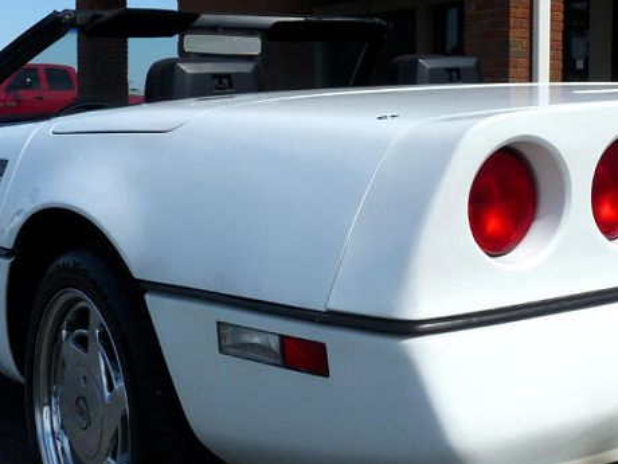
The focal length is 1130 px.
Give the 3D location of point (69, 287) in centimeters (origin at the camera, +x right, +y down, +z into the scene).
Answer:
(-55, 13, 269)

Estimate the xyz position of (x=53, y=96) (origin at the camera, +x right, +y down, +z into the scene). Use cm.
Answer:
(-77, -41, 348)

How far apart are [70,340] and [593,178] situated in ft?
4.51

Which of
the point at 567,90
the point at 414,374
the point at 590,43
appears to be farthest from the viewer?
the point at 590,43

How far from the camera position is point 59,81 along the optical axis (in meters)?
3.54

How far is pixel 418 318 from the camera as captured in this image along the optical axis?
1.86 metres

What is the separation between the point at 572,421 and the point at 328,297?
48 cm

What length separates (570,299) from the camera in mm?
2008

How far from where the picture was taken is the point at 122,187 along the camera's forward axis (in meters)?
2.54

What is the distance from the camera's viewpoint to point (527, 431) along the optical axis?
190 cm

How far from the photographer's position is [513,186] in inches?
80.1

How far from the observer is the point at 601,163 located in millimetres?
2158

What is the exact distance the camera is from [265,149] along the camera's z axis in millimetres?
2206

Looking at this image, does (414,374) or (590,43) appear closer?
(414,374)

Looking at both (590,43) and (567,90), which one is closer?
(567,90)

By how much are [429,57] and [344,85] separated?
45 centimetres

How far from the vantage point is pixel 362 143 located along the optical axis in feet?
6.70

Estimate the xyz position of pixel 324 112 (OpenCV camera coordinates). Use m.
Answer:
(0.03, -0.25, 2.36)

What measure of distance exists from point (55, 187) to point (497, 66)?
682cm

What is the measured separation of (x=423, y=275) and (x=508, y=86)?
145cm

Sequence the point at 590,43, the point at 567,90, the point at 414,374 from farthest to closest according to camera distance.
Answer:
the point at 590,43 > the point at 567,90 > the point at 414,374

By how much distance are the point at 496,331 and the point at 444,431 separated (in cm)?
19
